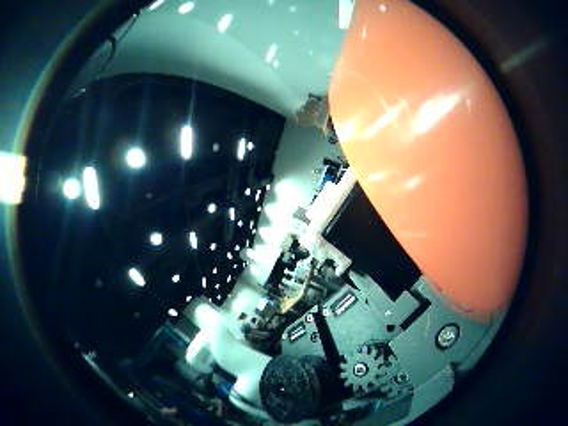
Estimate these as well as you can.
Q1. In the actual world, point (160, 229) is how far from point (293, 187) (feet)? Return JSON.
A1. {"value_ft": 16.5}

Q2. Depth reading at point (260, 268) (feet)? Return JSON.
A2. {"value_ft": 23.2}

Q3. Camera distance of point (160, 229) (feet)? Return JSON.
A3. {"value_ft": 8.7}

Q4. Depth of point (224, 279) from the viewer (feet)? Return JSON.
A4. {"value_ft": 20.9}

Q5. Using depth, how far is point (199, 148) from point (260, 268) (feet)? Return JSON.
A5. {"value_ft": 21.1}

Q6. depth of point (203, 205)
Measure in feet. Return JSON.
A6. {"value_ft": 12.4}

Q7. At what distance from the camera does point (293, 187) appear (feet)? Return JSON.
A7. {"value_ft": 19.2}

